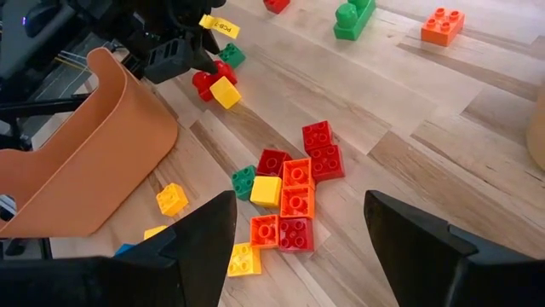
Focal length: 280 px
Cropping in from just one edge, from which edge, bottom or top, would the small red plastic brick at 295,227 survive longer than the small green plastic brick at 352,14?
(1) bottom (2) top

(2) top

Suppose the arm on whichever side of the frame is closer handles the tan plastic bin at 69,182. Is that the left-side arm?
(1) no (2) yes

(2) yes

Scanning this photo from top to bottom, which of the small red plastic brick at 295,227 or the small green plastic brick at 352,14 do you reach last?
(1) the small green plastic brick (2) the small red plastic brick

(2) the small red plastic brick

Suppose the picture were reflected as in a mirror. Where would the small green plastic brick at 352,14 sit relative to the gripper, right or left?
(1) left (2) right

(1) left

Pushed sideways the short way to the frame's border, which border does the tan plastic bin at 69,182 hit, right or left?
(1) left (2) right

(1) left

